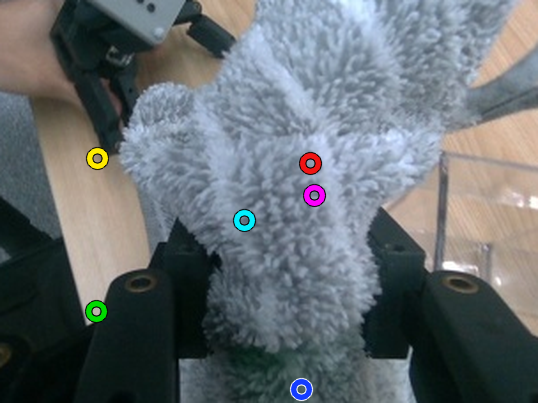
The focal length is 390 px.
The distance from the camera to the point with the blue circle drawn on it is 8 cm.
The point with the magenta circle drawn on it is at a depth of 7 cm.
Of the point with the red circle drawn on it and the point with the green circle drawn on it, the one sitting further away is the point with the green circle drawn on it.
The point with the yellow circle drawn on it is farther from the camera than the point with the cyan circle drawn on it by 23 cm.
